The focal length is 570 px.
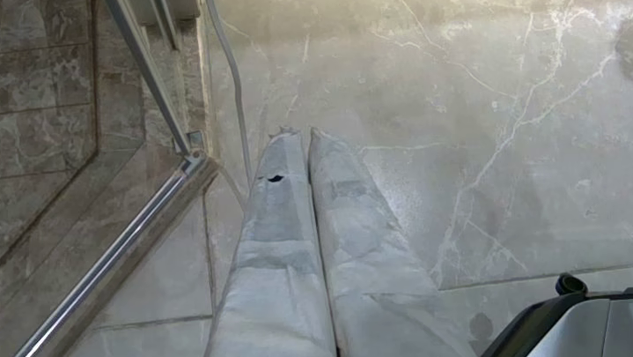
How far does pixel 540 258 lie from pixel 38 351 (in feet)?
1.84

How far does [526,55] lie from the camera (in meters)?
0.74

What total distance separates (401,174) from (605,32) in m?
0.33

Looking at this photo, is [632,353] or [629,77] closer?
[632,353]

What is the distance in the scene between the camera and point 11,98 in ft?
2.13

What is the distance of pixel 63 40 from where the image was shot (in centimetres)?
67.7

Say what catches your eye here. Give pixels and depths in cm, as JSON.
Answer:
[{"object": "glossy marble floor", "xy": [483, 117], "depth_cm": 71.9}]

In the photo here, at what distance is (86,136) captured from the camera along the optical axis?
649 mm

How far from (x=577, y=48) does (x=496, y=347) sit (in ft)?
1.53

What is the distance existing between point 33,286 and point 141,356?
0.458 ft

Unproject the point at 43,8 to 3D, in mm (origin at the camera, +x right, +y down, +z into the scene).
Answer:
(-348, -216, 686)

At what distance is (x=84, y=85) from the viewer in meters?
0.67

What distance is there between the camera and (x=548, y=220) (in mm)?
693

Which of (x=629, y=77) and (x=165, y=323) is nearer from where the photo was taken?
(x=165, y=323)

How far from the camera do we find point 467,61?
736 mm

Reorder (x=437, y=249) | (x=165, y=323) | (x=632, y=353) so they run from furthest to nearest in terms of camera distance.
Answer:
1. (x=437, y=249)
2. (x=165, y=323)
3. (x=632, y=353)

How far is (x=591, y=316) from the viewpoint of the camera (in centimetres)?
42.2

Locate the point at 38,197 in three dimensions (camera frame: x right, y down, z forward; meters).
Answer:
(-0.321, 0.023, 0.620)
